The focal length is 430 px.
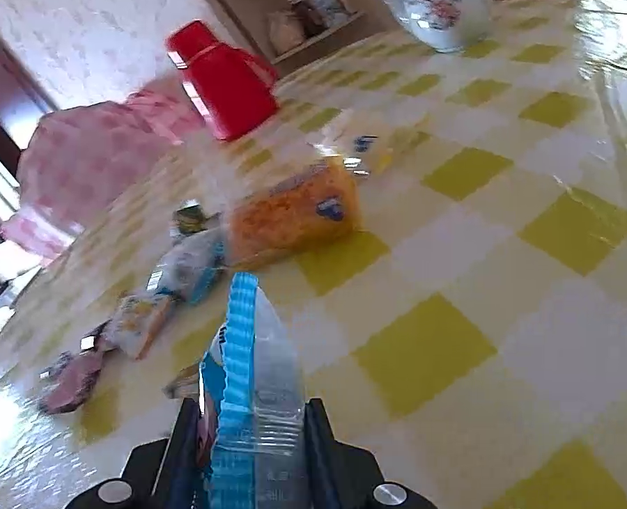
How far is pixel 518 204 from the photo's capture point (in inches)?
9.39

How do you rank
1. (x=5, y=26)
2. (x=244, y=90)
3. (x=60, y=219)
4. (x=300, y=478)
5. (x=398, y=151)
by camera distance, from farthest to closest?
(x=5, y=26)
(x=60, y=219)
(x=244, y=90)
(x=398, y=151)
(x=300, y=478)

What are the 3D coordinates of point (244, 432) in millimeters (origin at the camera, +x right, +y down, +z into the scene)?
(-16, 42, 93)

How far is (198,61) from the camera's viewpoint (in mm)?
685

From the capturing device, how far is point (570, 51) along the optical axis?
0.369 meters

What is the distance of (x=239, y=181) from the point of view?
548 millimetres

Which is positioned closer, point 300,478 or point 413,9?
point 300,478

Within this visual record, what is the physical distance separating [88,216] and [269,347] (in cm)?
133.2

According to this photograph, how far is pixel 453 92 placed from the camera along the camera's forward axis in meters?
0.427

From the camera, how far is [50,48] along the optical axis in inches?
55.65

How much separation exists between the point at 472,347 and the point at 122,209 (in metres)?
0.844

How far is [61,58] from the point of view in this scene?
1441 mm

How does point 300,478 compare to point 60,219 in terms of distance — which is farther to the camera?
point 60,219

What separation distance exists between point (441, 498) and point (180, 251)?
280 millimetres

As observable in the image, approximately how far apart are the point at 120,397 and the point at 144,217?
44.3 cm

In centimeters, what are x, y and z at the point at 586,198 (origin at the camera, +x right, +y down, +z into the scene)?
(15.9, -3.6, 20.9)

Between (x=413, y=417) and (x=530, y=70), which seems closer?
(x=413, y=417)

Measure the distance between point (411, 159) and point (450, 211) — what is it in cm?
9.9

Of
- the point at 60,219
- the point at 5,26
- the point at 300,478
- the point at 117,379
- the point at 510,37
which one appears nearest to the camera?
the point at 300,478

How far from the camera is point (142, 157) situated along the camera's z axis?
4.321 ft

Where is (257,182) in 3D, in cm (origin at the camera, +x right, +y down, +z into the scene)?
(-6.5, -8.6, 50.6)

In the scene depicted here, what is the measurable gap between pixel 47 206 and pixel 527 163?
1.360 m

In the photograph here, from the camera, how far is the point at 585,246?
0.186m
